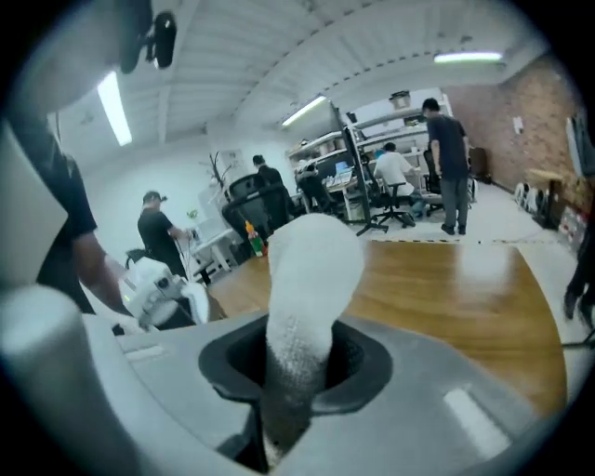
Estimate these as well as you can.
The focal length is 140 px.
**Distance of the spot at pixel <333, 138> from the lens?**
2.93m.

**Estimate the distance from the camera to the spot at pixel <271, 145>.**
3.30m.

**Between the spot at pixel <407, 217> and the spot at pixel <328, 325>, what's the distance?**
2.31m.

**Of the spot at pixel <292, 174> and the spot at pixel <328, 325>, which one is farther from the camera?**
The spot at pixel <292, 174>.

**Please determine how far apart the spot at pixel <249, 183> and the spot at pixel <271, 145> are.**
3.18m.

